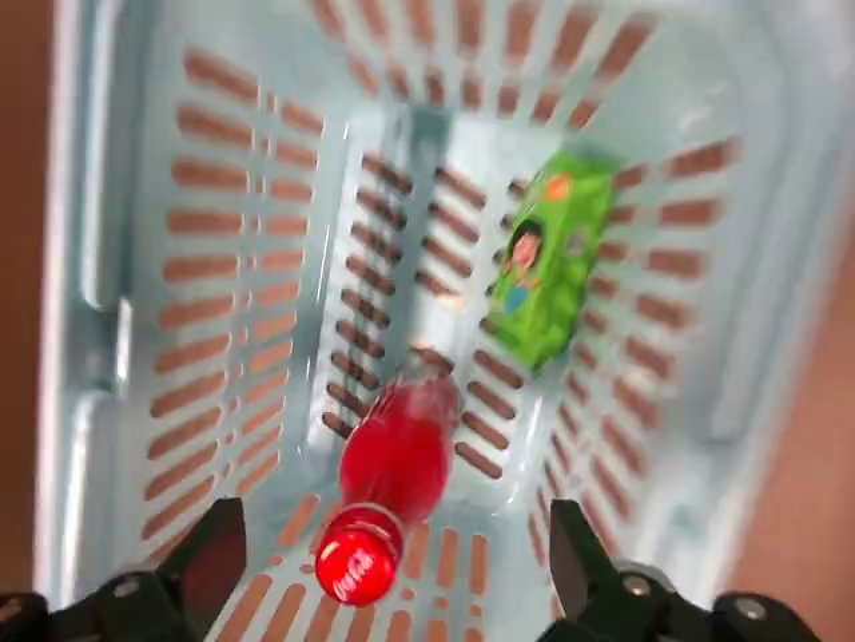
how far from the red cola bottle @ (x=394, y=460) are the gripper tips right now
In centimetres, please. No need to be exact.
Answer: 5 centimetres
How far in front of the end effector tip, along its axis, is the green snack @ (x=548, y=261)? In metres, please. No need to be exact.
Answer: 0.13 metres
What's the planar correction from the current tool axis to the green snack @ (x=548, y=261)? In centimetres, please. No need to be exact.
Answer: right by 7 centimetres and up by 7 centimetres
